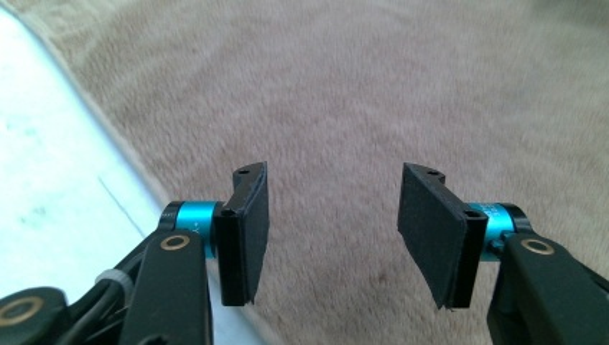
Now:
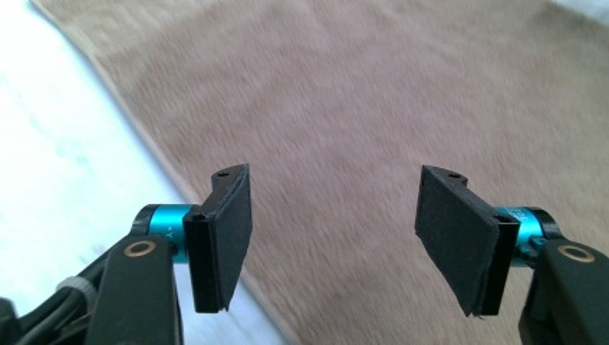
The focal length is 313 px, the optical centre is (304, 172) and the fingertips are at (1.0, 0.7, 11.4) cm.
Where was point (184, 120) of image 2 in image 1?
[131, 88]
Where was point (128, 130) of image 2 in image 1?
[77, 101]
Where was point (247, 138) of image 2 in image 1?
[194, 102]
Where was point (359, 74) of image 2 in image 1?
[310, 37]
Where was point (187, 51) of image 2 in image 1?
[140, 28]
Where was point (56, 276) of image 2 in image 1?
out of view
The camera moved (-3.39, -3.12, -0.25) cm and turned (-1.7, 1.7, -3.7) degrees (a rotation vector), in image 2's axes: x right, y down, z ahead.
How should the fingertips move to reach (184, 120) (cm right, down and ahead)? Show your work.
In image 1: (131, 88)
Lens distortion: small
Corrected for the turn = (131, 88) rotated by (1.7, -1.7, 3.7) degrees = (123, 65)
Parallax in x = 123 − 184 = -61 px
Pixels from centre = 123 − 304 = -181 px
Depth = (focal length × move right − pixels from centre × move ahead) / parallax = (313 × (-3.39) − (-181) × (-0.25)) / (-61) = (-1061.07 − 45.25) / (-61) = -1106.32 / (-61) = 18.1 cm
Right of the camera = (x − centre x) × depth / focal length = (184 − 304) × 18.1 / 313 = -6.9 cm
Down from the camera = (y − centre y) × depth / focal length = (120 − 172) × 18.1 / 313 = -3.0 cm
Offset = (right, down, depth) − fingertips = (-6.9, -3.0, 18.1) − (1.0, 0.7, 11.4) = (-7.9, -3.7, 6.7) cm
Between the fingers? no
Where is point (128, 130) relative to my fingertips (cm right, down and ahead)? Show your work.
In image 1: (77, 101)
Lens distortion: small
Corrected for the turn = (77, 101) rotated by (1.7, -1.7, 3.7) degrees = (66, 74)
Parallax in x = 66 − 128 = -62 px
Pixels from centre = 66 − 304 = -238 px
Depth = (focal length × move right − pixels from centre × move ahead) / parallax = (313 × (-3.39) − (-238) × (-0.25)) / (-62) = (-1061.07 − 59.5) / (-62) = -1120.57 / (-62) = 18.1 cm
Right of the camera = (x − centre x) × depth / focal length = (128 − 304) × 18.1 / 313 = -10.2 cm
Down from the camera = (y − centre y) × depth / focal length = (130 − 172) × 18.1 / 313 = -2.4 cm
Offset = (right, down, depth) − fingertips = (-10.2, -2.4, 18.1) − (1.0, 0.7, 11.4) = (-11.2, -3.1, 6.7) cm
Between the fingers? no
